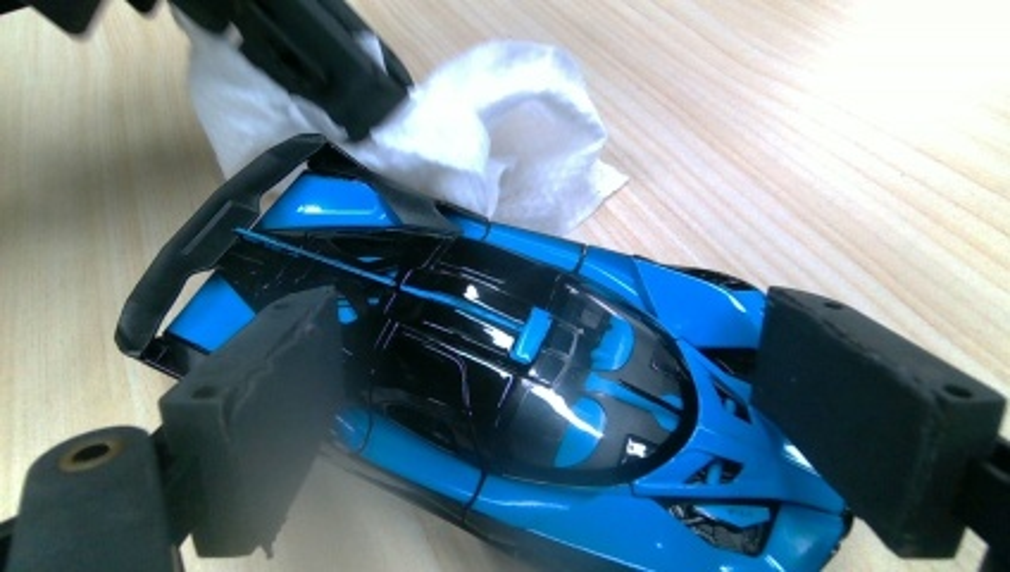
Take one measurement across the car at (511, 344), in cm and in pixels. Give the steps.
True span ≈ 6.3 cm
Edge pixels: (453, 519), (547, 237)
Span in the image = √((547 − 453)² + (519 − 237)²) = 297 px
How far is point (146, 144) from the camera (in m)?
0.198
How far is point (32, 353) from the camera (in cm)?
14.6
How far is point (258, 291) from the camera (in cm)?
11.2
